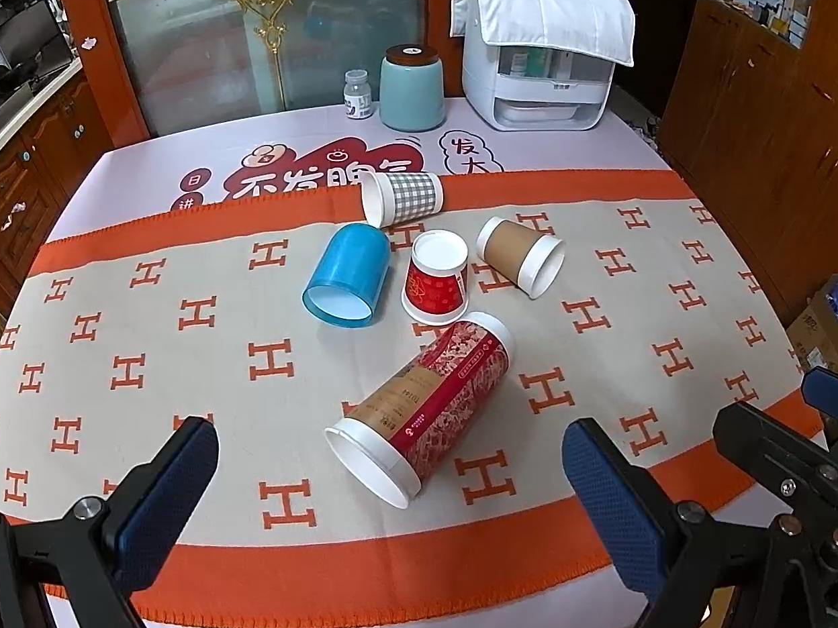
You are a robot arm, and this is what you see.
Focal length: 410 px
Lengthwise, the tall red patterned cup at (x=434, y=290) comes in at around 9.9 centimeters.
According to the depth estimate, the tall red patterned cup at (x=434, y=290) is 40.6 centimeters from the camera.
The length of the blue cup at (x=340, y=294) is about 11.4 centimeters.
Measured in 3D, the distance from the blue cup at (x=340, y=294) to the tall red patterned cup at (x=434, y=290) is 9.2 centimeters.
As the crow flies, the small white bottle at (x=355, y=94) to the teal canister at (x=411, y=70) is 13.4 centimeters.
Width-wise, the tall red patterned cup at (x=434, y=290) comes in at 5.9 centimeters.
